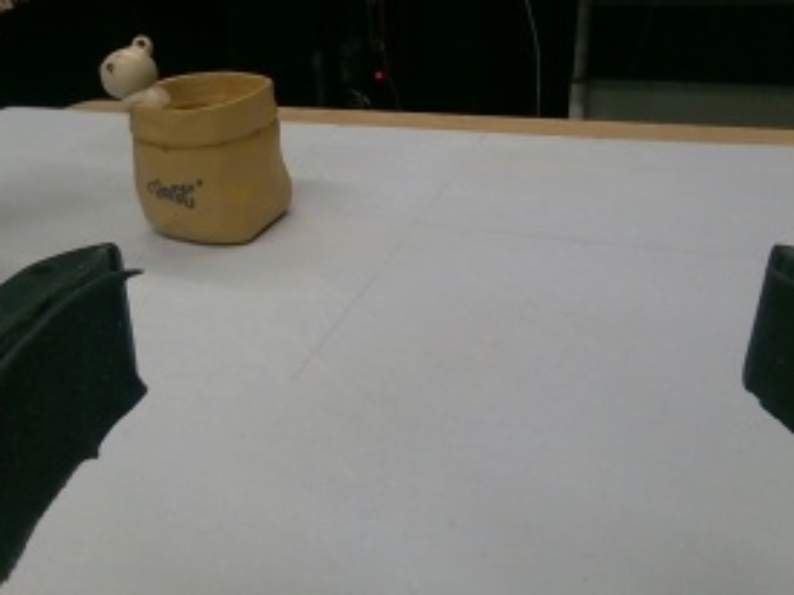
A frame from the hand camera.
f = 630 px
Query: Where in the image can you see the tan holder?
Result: 209,160
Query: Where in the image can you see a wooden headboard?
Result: no wooden headboard in this image
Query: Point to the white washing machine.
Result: not in the image
